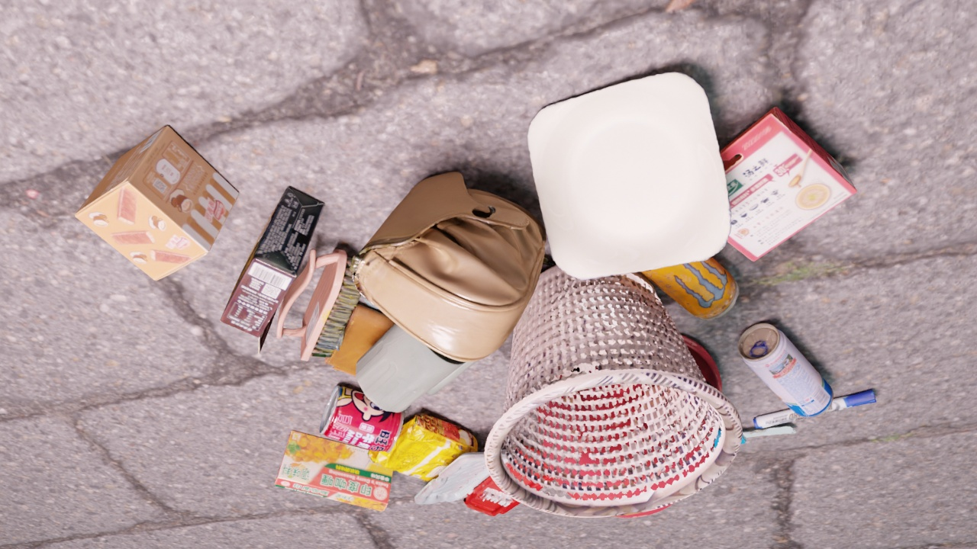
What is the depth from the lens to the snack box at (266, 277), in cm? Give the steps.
Edge pixels: (309, 194), (240, 330)
Physical size across the view ~ 15.2 cm
Apparent size = sqrt((309 - 240)**2 + (330 - 194)**2) = 153 px
Focal length ~ 700 px
Distance = focal length * physical size / apparent size = 700 * 15.2 / 153 = 69.5 cm
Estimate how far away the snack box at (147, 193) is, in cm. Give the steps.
Edge pixels: (200, 155), (120, 253)
Physical size across the view ~ 12.0 cm
Apparent size = sqrt((200 - 120)**2 + (253 - 155)**2) = 127 px
Distance = focal length * physical size / apparent size = 700 * 12.0 / 127 = 66.1 cm
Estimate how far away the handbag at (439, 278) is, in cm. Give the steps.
Edge pixels: (386, 218), (523, 311)
Physical size across the view ~ 14.6 cm
Apparent size = sqrt((523 - 386)**2 + (311 - 218)**2) = 166 px
Distance = focal length * physical size / apparent size = 700 * 14.6 / 166 = 61.6 cm
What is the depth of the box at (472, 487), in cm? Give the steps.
Edge pixels: (414, 500), (517, 500)
Physical size across the view ~ 14.6 cm
Apparent size = 517 - 414 = 103 px
Distance = focal length * physical size / apparent size = 700 * 14.6 / 103 = 99.2 cm
